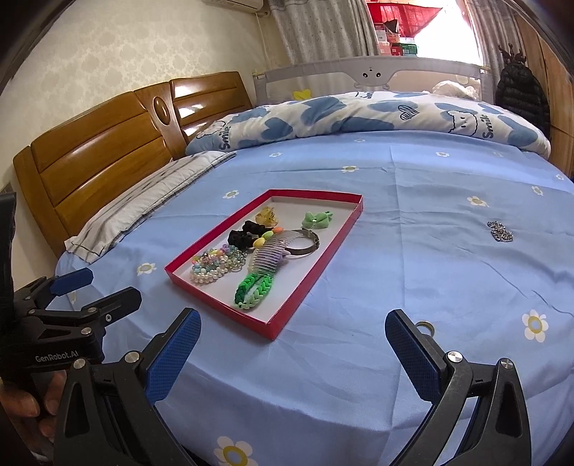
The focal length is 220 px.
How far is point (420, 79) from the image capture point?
109.8 cm

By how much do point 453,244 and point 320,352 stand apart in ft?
0.802

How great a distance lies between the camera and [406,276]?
0.239 m

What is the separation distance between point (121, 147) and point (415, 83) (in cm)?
195.3

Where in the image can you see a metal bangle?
[305, 243]

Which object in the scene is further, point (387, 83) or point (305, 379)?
point (387, 83)

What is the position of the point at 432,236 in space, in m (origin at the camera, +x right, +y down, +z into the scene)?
(0.214, -0.016, 0.287)

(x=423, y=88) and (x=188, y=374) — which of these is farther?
(x=423, y=88)

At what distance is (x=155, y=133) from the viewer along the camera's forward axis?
921mm

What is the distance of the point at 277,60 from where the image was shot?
5.840ft

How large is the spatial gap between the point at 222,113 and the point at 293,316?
1.594 metres

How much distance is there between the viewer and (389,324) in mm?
100

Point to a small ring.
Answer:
(426, 326)

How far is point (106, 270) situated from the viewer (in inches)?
15.13

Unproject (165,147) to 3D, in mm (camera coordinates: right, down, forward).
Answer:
(-698, -546, 991)

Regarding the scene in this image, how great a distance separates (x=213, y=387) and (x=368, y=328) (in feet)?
0.520

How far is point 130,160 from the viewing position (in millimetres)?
819

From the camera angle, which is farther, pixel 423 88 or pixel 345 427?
pixel 423 88

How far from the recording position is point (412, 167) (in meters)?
0.482
